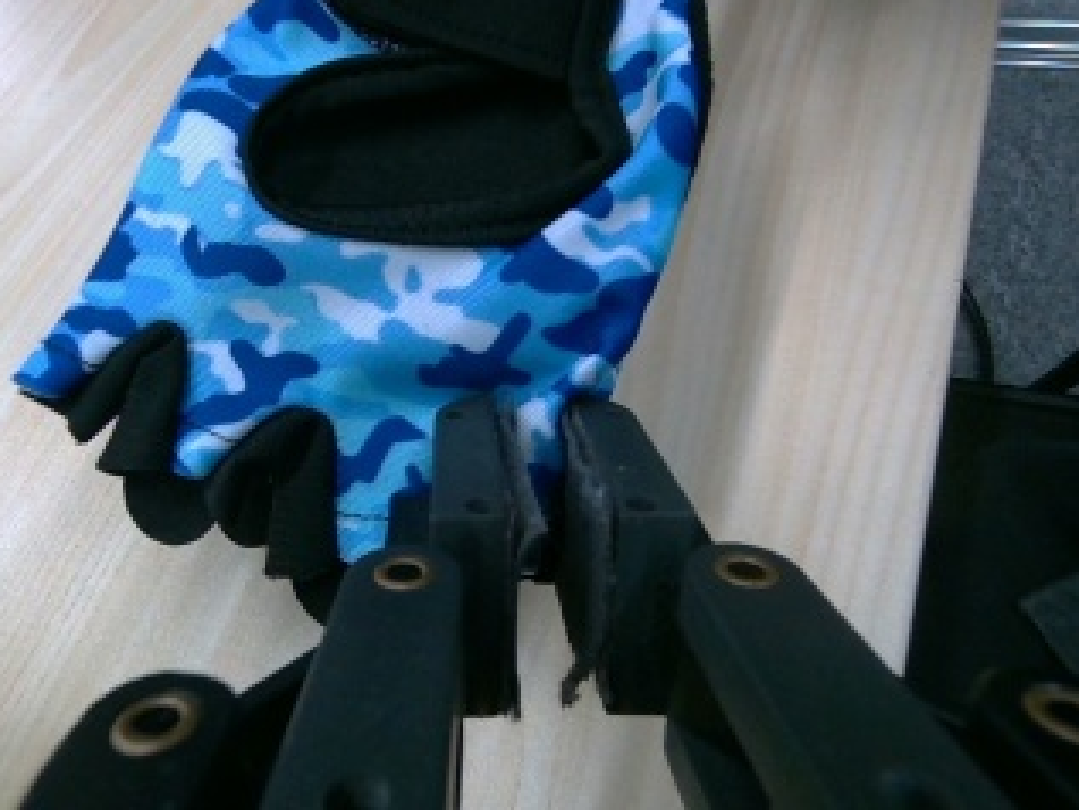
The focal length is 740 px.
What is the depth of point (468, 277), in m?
0.091
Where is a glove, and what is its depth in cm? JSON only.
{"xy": [386, 250], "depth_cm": 9.2}
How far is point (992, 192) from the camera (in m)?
0.823
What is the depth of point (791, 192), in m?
0.158
